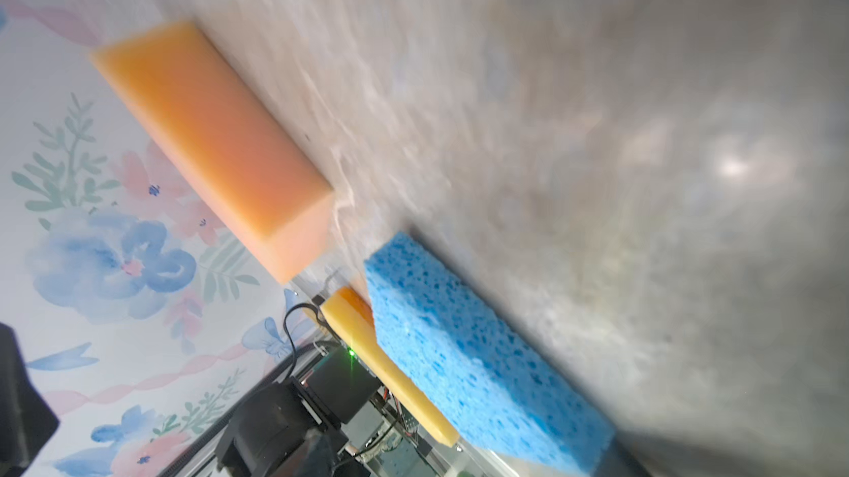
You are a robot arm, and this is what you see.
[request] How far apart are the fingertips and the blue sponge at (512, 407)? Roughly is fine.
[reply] 2cm
